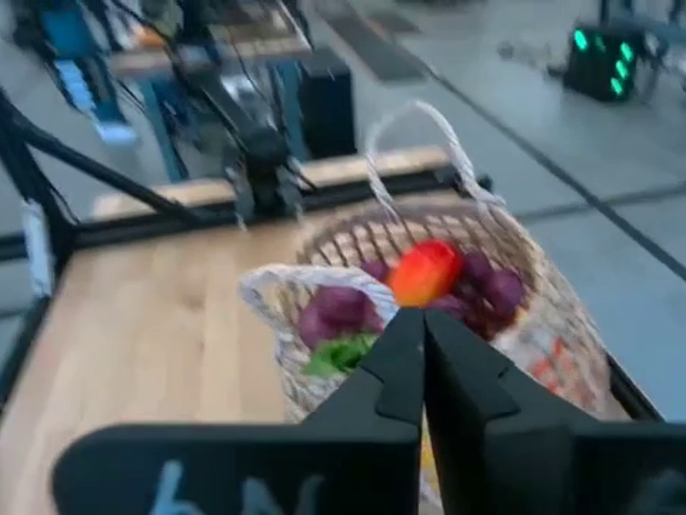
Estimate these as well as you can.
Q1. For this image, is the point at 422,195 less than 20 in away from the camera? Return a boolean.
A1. false

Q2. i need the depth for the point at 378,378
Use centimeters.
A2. I'd say 7.1 cm.

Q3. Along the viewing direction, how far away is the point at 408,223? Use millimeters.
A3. 540 mm or so.

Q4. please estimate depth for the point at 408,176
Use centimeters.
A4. 90.6 cm.

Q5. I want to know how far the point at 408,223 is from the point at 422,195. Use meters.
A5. approx 0.367 m

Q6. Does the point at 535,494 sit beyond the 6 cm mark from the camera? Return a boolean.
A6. false

